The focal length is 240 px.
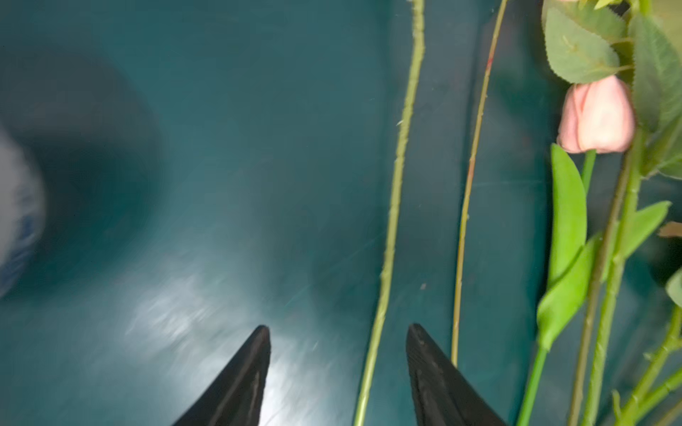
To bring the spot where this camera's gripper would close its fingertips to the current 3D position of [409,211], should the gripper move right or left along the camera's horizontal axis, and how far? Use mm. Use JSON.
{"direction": "right", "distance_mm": 44}

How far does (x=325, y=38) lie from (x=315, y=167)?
76 mm

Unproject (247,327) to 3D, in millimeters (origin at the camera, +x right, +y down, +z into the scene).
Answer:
(-49, 62, 131)

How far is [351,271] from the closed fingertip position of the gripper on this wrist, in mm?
48

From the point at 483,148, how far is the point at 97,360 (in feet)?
0.807

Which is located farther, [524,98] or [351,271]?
[524,98]

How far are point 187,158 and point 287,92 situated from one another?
67mm

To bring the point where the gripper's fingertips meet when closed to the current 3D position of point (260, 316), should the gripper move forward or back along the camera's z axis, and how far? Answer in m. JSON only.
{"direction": "forward", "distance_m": 0.037}

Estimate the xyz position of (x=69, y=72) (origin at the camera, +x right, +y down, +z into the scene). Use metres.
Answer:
(-0.146, -0.068, 0.129)

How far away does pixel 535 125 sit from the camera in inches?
6.39

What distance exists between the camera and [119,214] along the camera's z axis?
127 mm

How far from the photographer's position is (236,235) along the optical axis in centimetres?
13.4

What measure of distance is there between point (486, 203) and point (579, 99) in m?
0.076

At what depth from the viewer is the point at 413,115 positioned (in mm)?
152

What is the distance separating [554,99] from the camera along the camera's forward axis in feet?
0.545

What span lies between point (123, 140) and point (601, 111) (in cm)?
26.8

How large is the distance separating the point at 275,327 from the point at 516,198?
0.168 metres

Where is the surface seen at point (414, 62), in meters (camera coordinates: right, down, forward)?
(0.050, -0.088, 0.155)

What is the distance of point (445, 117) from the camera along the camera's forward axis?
155 mm

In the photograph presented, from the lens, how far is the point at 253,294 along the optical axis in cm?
13.2

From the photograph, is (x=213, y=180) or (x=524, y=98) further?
(x=524, y=98)

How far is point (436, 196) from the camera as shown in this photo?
0.150m

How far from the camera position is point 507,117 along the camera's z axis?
16.0cm

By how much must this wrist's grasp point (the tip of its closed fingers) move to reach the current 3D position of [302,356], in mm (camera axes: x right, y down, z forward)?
(-20, 28, 38)
